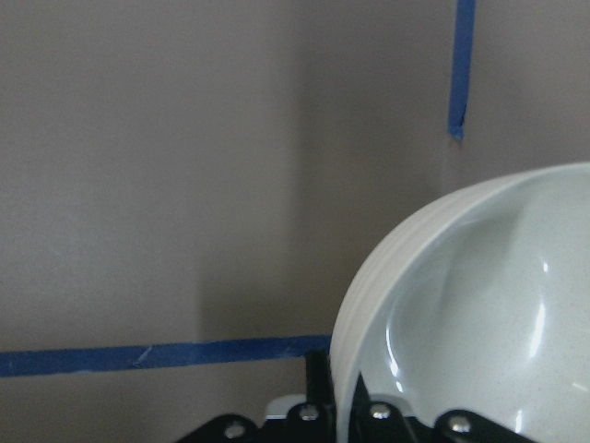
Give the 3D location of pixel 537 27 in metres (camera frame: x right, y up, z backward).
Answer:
(0.118, 0.096, -0.208)

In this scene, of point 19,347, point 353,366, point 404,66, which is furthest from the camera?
point 404,66

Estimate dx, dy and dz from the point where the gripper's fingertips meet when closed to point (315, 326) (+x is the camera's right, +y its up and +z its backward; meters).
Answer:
(-0.004, 0.011, -0.033)

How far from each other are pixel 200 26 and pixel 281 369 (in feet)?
0.486

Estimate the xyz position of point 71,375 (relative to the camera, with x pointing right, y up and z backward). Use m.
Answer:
(-0.090, -0.060, -0.169)

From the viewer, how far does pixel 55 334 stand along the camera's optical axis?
0.166m

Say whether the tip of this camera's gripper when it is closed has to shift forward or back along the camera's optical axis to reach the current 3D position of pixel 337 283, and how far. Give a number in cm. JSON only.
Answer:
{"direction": "forward", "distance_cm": 3.3}

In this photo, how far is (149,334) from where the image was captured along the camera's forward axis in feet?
0.575

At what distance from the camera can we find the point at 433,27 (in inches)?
7.65

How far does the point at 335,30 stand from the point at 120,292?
0.141 m

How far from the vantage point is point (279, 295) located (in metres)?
0.187

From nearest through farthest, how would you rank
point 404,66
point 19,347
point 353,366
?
point 353,366 → point 19,347 → point 404,66

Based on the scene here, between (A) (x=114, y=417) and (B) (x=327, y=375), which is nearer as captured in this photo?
(B) (x=327, y=375)

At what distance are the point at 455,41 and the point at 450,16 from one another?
1.2 cm

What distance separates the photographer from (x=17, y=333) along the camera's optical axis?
16.3 centimetres

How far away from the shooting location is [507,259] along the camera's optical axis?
188 millimetres

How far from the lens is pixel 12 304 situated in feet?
0.531

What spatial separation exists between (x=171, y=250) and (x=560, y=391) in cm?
18.0

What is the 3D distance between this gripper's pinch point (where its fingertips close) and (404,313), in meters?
0.049

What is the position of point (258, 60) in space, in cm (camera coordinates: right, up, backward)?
(-1.6, 6.7, -17.6)

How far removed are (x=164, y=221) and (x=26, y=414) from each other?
0.302ft

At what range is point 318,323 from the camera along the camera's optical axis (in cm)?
19.3

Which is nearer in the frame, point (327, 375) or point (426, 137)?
point (327, 375)

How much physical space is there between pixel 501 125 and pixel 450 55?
0.140 feet

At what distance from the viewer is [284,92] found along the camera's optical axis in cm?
18.0

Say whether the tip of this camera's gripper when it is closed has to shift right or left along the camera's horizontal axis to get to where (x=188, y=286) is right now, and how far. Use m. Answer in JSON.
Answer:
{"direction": "left", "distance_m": 0.058}
